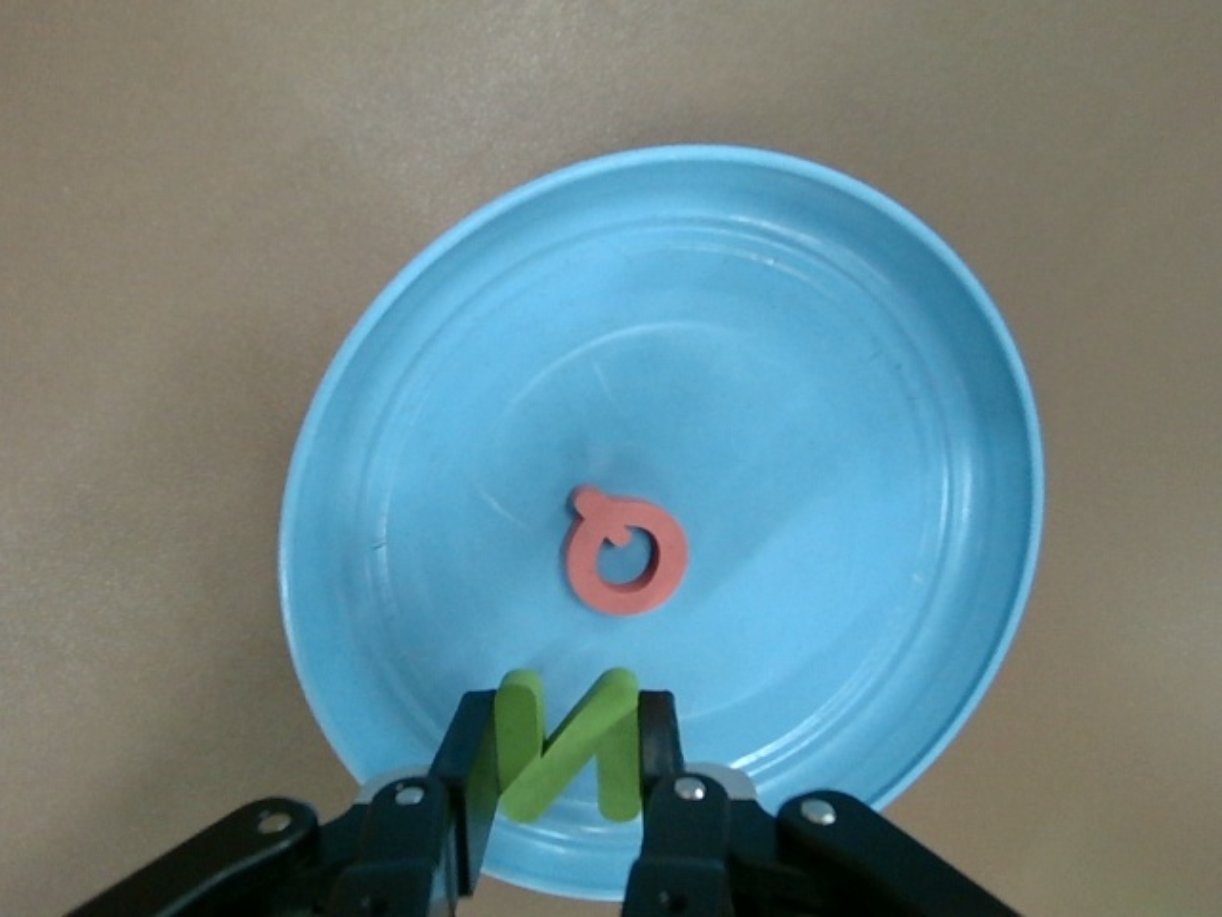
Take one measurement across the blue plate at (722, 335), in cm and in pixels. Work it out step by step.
True size ≈ 18.9 cm
Opposite edges: (297, 445), (1042, 497)
Apparent size = √((1042 − 297)² + (497 − 445)²) = 747 px
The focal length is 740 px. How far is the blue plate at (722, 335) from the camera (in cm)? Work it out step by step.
Depth = focal length × true size ÷ apparent size = 740 × 18.9 ÷ 747 = 18.7 cm
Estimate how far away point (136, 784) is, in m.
0.196
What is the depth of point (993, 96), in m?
0.200
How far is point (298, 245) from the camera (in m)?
0.175
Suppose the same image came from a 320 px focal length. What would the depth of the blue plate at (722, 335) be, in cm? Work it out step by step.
Depth = focal length × true size ÷ apparent size = 320 × 18.9 ÷ 747 = 8.1 cm
